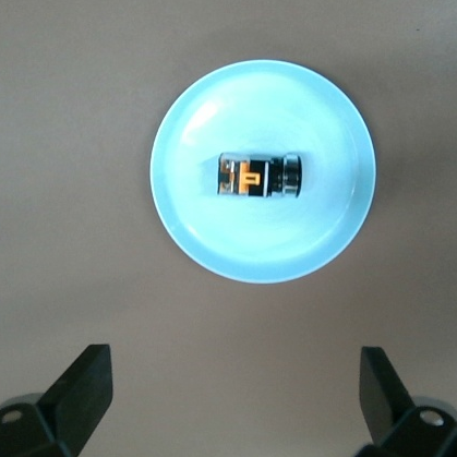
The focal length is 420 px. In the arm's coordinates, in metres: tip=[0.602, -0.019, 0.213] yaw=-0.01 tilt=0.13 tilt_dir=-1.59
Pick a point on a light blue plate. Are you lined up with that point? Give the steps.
Light blue plate: at (260, 106)
Spot straight below the gripper: (250, 227)
Offset right in the image ~ 0.012 m
Offset up in the image ~ 0.104 m
Image right, in the arm's axes = (cos(yaw), sin(yaw)) = (cos(-0.01), sin(-0.01)) = (1.000, -0.010)
Image up, in the arm's axes = (-sin(yaw), cos(yaw)) = (0.010, 1.000)
Move = offset right * image right + offset up * image up = 0.012 * (1.000, -0.010) + 0.104 * (0.010, 1.000) = (0.013, 0.104) m
Target = tip + move = (0.602, -0.019) + (0.013, 0.104) = (0.615, 0.085) m
Length of the move = sqrt(0.013**2 + 0.104**2) = 0.105 m
Lined up (within 0.02 m)? 0.105 >= 0.02, so no
